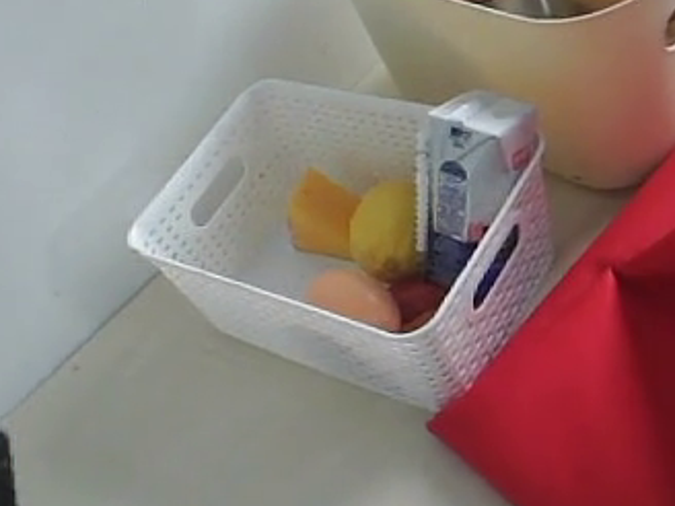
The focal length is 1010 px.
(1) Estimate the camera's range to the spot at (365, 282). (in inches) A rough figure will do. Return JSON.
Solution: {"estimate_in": 22}
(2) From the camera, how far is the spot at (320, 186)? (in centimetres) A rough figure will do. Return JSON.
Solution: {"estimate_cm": 64}
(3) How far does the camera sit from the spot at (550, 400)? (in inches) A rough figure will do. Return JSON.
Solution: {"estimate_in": 20}
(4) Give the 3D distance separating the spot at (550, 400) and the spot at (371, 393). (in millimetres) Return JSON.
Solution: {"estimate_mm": 114}
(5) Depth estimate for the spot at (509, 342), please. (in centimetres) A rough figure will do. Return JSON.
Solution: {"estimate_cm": 55}
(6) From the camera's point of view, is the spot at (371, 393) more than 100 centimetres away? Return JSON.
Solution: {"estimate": false}
